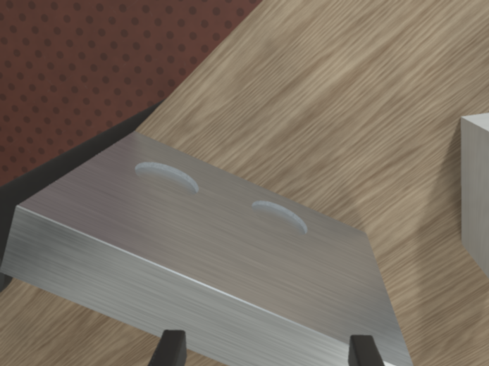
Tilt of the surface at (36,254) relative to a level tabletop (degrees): 0
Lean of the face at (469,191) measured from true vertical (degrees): 0
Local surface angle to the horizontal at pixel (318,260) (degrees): 90
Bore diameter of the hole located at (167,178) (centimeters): 4.7
